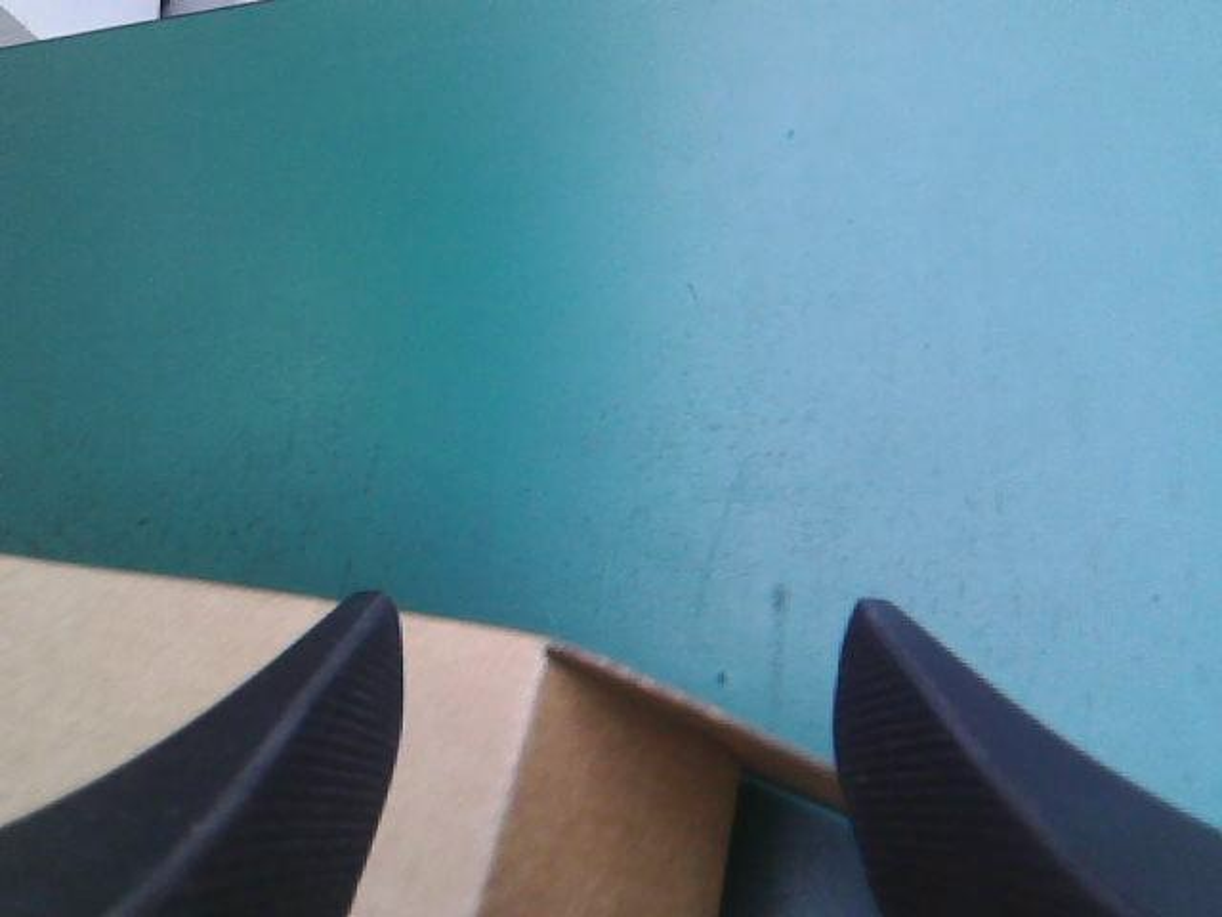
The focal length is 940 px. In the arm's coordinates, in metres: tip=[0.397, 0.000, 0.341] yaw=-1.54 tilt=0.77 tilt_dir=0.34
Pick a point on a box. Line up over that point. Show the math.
Box: at (562, 784)
Going straight down, the gripper lands at: (798, 740)
Error right in the image ≈ -0.042 m
Error up in the image ≈ -0.017 m
Image right, in the arm's axes = (cos(yaw), sin(yaw)) = (cos(-1.54), sin(-1.54)) = (0.031, -1.000)
Image up, in the arm's axes = (-sin(yaw), cos(yaw)) = (1.000, 0.031)
Move = error right · image right + error up · image up = -0.042 · (0.031, -1.000) + (-0.017) · (1.000, 0.031) = (-0.018, 0.041) m
Goal = tip + move = (0.397, 0.000) + (-0.018, 0.041) = (0.379, 0.041) m
Length of the move = √((-0.018)² + 0.041²) = 0.045 m
Lined up to begin with (within 0.02 m)? 0.045 ≥ 0.02, so no
